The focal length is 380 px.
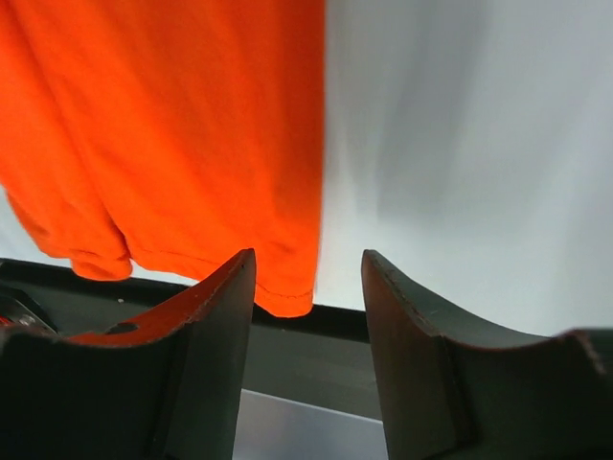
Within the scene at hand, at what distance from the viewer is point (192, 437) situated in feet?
0.244

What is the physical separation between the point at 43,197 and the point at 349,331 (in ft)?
0.683

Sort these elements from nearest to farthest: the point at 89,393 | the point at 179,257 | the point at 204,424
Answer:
the point at 89,393, the point at 204,424, the point at 179,257

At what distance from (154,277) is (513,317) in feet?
0.770

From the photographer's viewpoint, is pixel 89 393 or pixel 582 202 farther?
pixel 582 202

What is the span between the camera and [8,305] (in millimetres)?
369

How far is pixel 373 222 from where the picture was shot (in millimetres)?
179

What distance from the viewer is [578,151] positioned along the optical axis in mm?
130

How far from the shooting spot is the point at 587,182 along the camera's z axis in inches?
5.37

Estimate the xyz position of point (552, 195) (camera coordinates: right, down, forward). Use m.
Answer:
(0.094, -0.014, 0.143)

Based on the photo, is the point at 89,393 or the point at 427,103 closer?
the point at 89,393

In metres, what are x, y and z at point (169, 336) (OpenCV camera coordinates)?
(-0.024, 0.018, 0.061)

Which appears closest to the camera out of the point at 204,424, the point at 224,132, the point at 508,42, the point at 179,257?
the point at 204,424

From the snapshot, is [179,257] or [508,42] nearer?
[508,42]

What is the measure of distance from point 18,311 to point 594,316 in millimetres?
484

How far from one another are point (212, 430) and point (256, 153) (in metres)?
0.110

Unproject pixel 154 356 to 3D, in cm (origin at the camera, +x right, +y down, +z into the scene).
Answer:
(-2.4, 1.9, 5.6)

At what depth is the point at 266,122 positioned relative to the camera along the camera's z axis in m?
0.149

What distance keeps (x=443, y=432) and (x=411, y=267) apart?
0.133 m

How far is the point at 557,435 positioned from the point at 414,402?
0.046 metres

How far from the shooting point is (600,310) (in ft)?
0.566

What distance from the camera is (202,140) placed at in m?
0.165

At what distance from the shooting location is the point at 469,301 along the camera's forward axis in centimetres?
19.4
